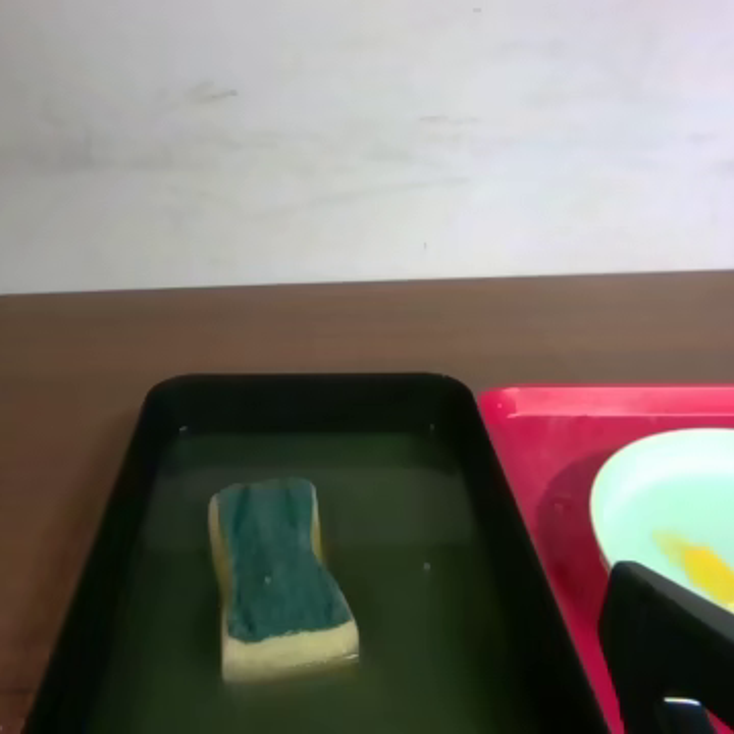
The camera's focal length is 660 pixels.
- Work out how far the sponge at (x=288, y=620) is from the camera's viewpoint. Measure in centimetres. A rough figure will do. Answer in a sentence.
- The camera is 26 cm from the sponge at (x=288, y=620).
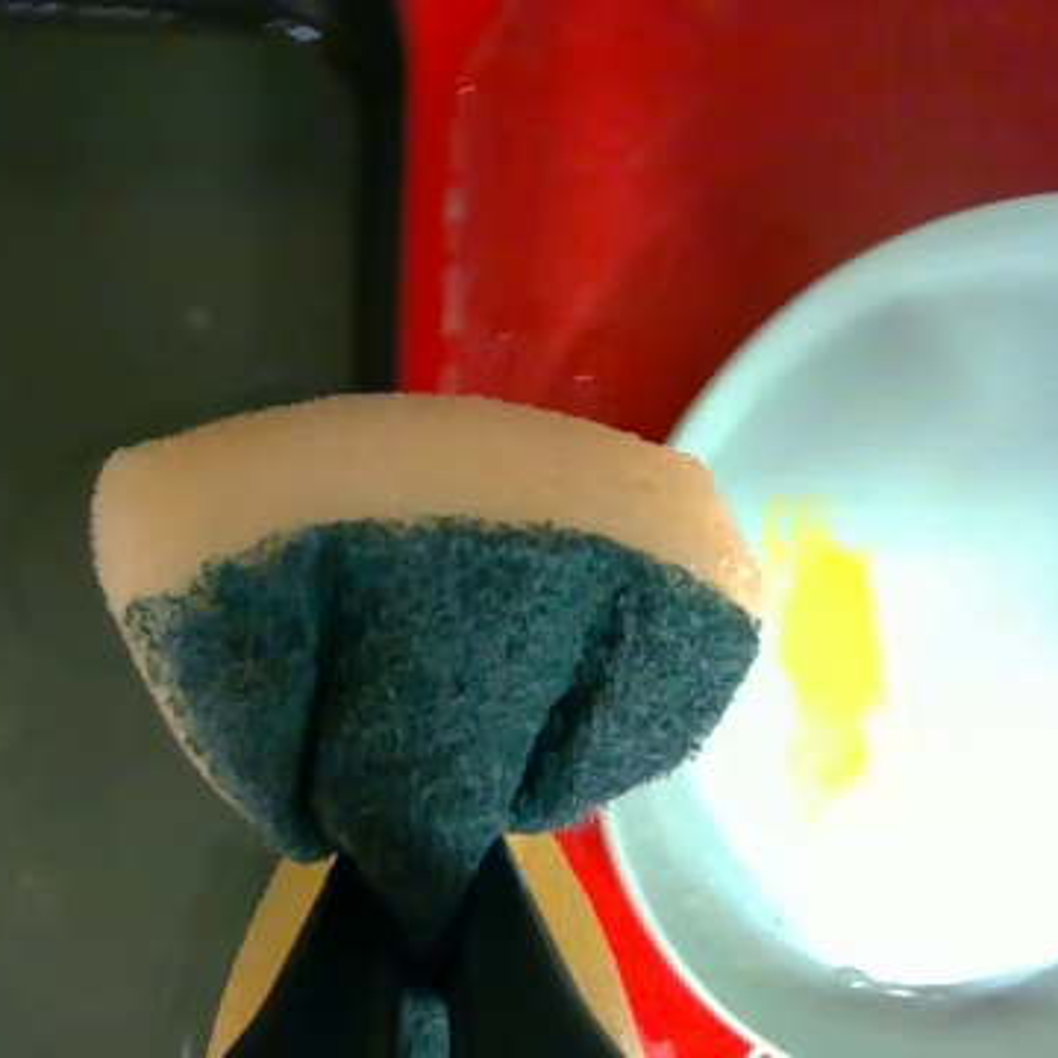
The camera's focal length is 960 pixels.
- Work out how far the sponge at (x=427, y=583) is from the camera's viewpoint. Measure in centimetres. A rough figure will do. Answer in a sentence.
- The camera is 7 cm from the sponge at (x=427, y=583).
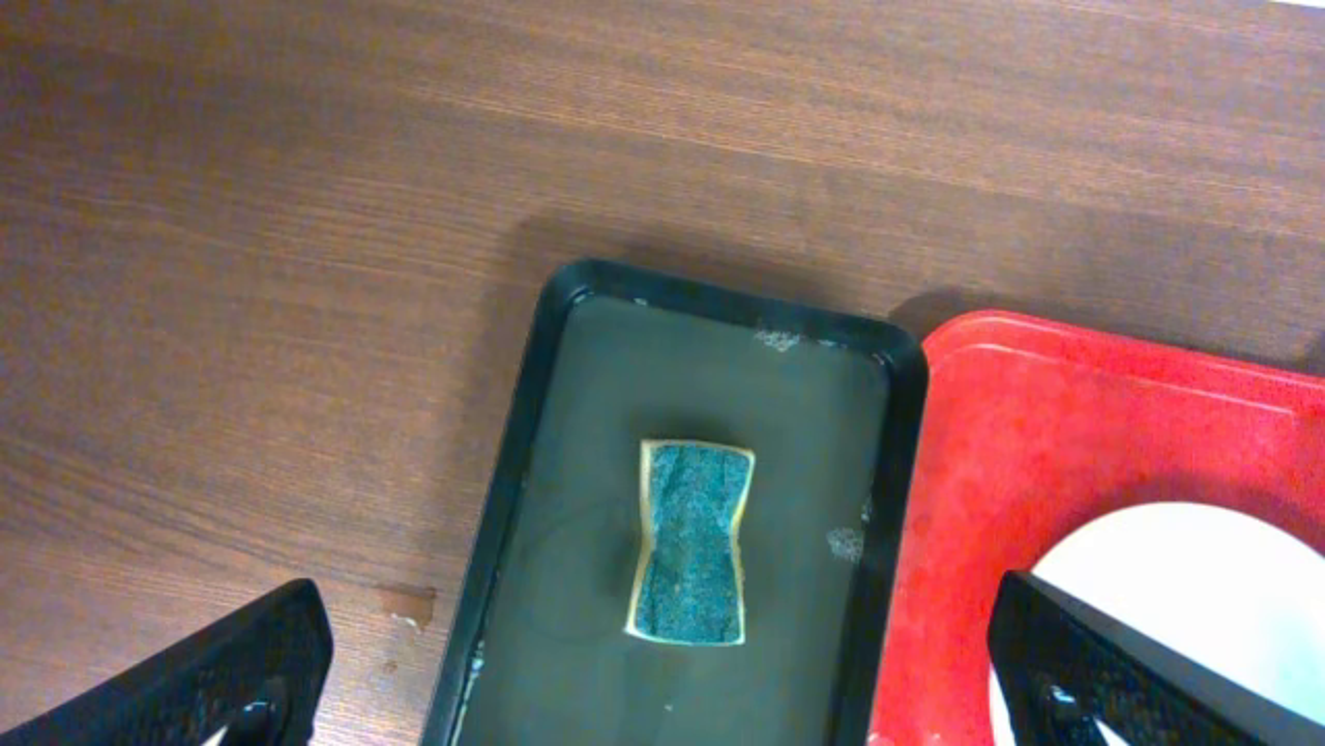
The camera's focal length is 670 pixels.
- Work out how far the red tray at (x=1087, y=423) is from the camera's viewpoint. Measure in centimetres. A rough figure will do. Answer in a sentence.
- The camera is 35 cm from the red tray at (x=1087, y=423).
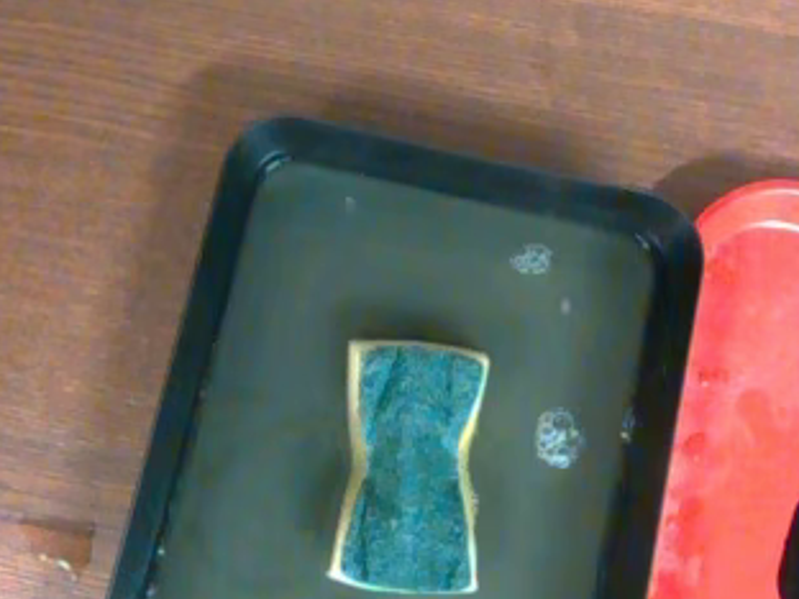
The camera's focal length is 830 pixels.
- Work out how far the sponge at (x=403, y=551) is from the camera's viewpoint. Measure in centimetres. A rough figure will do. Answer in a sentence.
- The camera is 31 cm from the sponge at (x=403, y=551).
